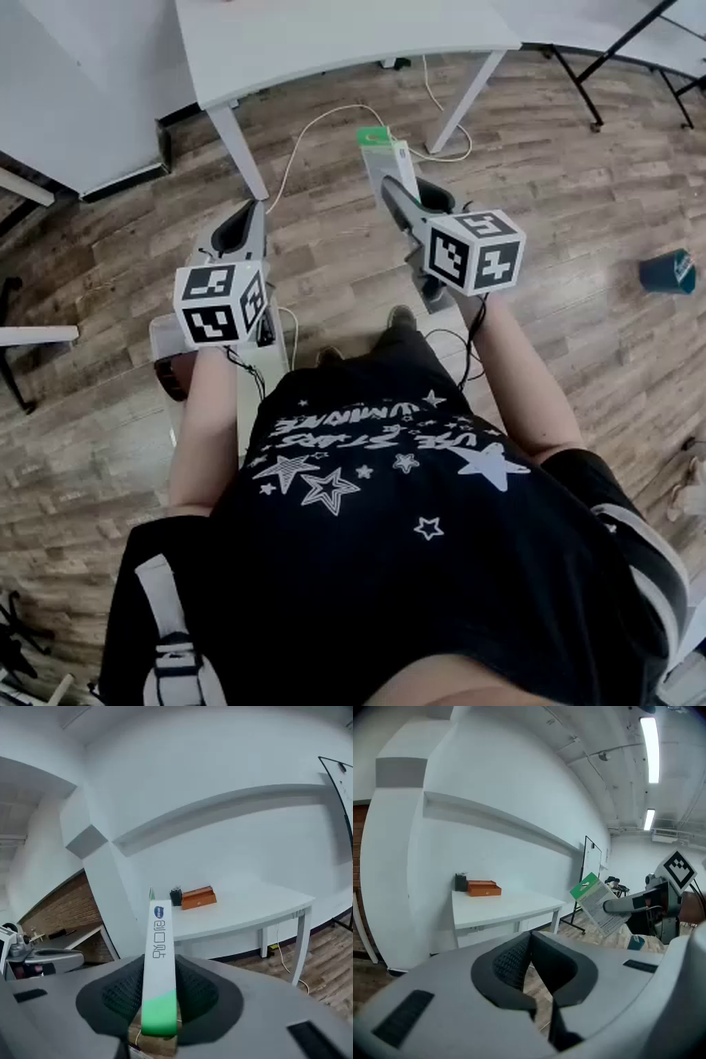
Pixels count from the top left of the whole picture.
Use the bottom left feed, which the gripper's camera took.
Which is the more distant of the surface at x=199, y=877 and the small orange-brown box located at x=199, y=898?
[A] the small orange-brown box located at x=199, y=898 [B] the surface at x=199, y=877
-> B
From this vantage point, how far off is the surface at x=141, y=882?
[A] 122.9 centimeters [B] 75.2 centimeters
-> A
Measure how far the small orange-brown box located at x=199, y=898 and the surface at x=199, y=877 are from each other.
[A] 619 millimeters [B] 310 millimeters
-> B
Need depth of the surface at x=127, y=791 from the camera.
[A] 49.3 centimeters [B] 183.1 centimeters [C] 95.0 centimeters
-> C
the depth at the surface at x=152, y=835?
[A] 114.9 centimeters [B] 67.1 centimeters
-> A
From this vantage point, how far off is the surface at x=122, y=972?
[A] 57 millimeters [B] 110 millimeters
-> A
